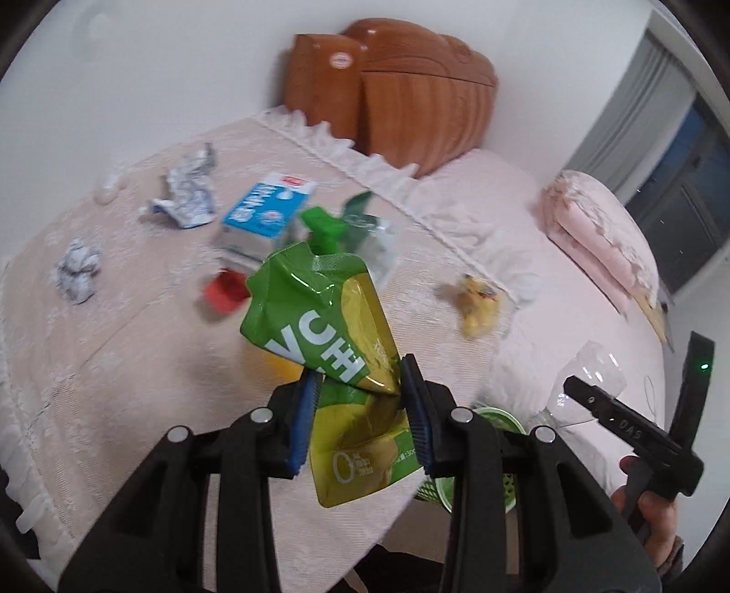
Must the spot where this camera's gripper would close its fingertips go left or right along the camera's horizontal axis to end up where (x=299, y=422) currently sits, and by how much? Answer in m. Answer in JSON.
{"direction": "left", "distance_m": 0.017}

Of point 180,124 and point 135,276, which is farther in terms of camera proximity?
point 180,124

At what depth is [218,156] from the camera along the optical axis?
36.8 cm

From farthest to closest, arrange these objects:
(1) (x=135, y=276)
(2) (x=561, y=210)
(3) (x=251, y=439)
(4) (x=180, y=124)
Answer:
(2) (x=561, y=210) > (4) (x=180, y=124) > (1) (x=135, y=276) > (3) (x=251, y=439)

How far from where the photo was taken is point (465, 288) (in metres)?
0.278

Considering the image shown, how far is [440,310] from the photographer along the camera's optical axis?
0.292 meters

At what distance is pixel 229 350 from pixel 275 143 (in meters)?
0.369

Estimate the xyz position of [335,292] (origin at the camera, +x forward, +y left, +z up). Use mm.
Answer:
(104, 9, 2)

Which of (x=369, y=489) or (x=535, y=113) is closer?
(x=369, y=489)

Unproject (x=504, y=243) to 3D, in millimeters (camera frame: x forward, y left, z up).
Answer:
(362, -208, 77)

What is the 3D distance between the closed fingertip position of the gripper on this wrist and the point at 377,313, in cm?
3.1

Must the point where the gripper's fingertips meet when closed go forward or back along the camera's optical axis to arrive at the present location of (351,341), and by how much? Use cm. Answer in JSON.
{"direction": "back", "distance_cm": 2.8}

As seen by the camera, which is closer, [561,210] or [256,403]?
[256,403]

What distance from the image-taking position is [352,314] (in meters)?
0.108

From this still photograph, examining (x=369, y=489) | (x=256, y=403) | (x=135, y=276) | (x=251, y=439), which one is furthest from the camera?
(x=135, y=276)

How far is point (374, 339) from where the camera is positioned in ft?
0.374

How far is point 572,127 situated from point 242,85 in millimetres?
1772

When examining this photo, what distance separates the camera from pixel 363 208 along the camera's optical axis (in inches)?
11.52

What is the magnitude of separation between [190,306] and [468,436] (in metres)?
0.256

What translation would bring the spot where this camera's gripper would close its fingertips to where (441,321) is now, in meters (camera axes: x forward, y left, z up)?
(0.154, -0.085, 0.009)

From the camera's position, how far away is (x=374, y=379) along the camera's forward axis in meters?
0.104

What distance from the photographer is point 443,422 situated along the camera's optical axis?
2.98 inches

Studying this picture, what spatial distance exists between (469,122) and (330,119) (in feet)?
2.941

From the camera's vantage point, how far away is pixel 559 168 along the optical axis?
1.319 metres

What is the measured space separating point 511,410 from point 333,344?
731 millimetres

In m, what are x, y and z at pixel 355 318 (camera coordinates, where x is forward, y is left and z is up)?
(0.109, 0.002, -0.008)

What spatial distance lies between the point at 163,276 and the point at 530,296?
0.454 meters
